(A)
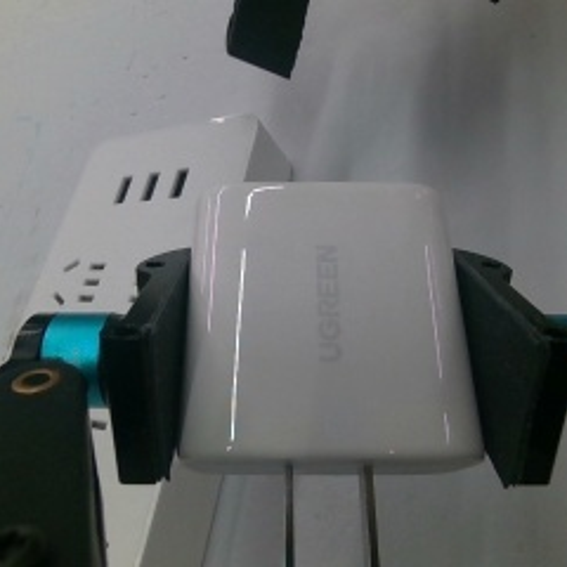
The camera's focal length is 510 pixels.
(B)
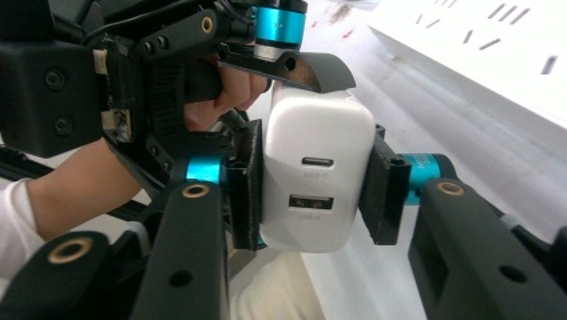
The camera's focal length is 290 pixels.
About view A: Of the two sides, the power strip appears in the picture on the left.
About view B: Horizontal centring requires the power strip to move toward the left.
